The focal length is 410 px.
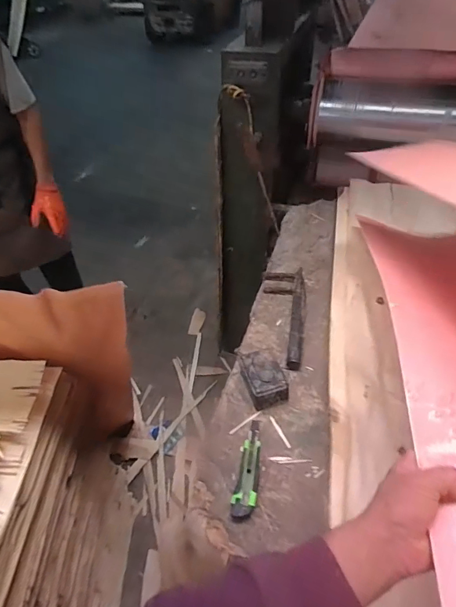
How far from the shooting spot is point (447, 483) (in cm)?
36.9

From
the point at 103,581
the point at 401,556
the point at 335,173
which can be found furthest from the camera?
the point at 335,173

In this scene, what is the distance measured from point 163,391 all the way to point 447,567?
159.0 cm

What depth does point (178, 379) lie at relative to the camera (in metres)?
1.884

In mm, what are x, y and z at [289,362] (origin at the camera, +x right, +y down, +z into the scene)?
(137, 133, 916)

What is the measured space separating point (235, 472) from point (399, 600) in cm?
31.9

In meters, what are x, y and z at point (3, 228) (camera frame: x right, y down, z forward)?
(-0.829, -0.277, 1.513)

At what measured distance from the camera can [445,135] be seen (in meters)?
1.250

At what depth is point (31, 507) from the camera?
2.315 feet

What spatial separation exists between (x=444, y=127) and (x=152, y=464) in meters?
1.545

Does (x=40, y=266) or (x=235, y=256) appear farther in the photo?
(x=40, y=266)

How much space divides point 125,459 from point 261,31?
1536 mm

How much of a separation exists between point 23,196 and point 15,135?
0.708 feet

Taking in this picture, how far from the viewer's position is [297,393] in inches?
34.17

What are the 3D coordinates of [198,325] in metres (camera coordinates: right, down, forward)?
(-0.152, 0.116, 2.129)

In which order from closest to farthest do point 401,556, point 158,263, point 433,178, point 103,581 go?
1. point 401,556
2. point 433,178
3. point 103,581
4. point 158,263

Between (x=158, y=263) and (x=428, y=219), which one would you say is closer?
(x=428, y=219)

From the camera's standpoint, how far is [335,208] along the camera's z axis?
4.258 feet

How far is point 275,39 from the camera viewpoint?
3.846 feet

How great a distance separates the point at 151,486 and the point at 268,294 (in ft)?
3.043

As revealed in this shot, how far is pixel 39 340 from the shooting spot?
0.807m

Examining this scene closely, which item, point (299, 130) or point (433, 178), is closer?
point (433, 178)

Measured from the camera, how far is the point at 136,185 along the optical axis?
2694mm
